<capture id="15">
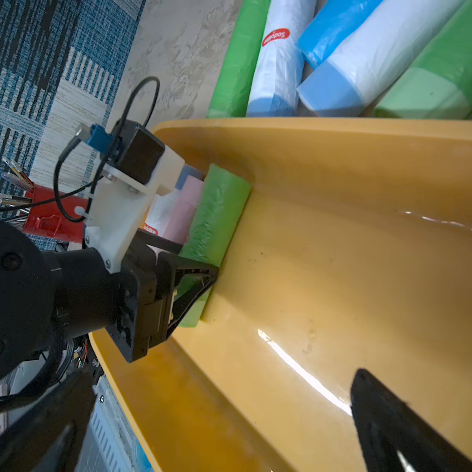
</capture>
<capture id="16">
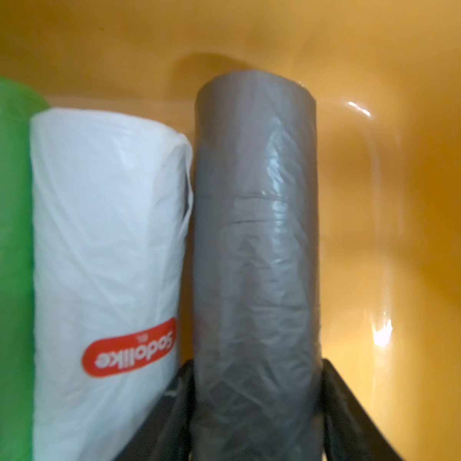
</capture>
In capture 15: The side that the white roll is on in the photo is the right.
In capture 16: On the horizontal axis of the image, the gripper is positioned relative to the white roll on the right.
